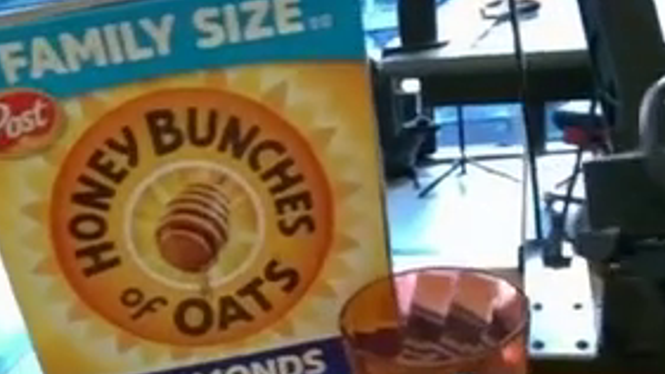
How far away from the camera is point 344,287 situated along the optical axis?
0.416 meters

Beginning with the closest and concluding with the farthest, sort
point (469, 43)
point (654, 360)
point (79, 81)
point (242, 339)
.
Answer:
point (79, 81)
point (242, 339)
point (654, 360)
point (469, 43)

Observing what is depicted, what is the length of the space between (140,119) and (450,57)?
0.567m

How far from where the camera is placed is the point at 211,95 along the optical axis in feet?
1.199

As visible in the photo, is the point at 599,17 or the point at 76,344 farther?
the point at 599,17

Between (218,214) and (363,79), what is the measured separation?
0.098 m

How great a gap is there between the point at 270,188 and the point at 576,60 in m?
0.531

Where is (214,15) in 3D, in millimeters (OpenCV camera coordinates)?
(-54, -76, 352)

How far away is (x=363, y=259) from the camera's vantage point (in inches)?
16.18

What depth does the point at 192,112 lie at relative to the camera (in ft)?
1.204

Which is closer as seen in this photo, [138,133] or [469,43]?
[138,133]

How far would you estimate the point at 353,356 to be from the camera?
0.352m

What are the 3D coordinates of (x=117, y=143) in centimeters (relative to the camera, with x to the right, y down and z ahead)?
(-10.4, -2.1, 36.6)

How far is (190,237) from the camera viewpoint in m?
0.391

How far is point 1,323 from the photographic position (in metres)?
2.528

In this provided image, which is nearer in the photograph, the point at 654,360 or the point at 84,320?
the point at 84,320

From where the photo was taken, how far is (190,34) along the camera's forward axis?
1.160ft

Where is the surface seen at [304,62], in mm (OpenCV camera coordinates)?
(-14, -57, 366)

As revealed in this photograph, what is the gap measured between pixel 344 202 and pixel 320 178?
0.018 meters

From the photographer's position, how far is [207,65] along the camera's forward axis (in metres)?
0.360

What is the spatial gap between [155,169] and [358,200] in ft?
0.341

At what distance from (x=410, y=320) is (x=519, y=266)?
30.3 cm

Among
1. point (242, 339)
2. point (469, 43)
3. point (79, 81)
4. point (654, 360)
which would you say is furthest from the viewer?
point (469, 43)
